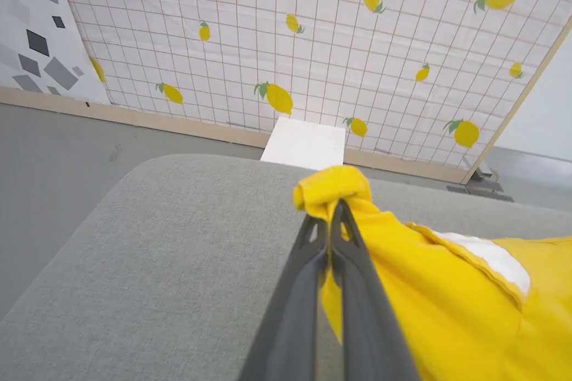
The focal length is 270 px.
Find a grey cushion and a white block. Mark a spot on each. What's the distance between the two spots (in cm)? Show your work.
Grey cushion: pixel (134, 318), depth ~ 23.0 cm
White block: pixel (306, 144), depth ~ 80.0 cm
Offset across the image ~ 27.4 cm
Depth offset = 80.0 - 23.0 = 57.0 cm
Total distance = sqrt(offset across the image**2 + depth offset**2) = sqrt(27.4**2 + 57.0**2) = 63.2 cm
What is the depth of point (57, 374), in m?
0.196
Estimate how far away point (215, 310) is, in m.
0.239
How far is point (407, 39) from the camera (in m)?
0.682
